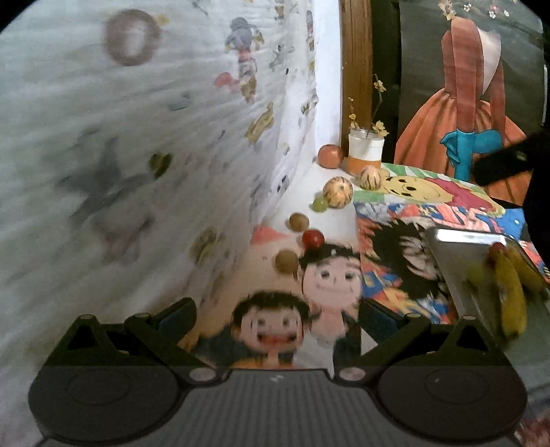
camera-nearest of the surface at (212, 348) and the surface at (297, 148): surface at (212, 348)
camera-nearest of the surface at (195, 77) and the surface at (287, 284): surface at (195, 77)
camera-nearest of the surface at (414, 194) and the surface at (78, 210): surface at (78, 210)
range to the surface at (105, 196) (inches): 4.0
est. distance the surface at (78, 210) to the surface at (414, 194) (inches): 21.8
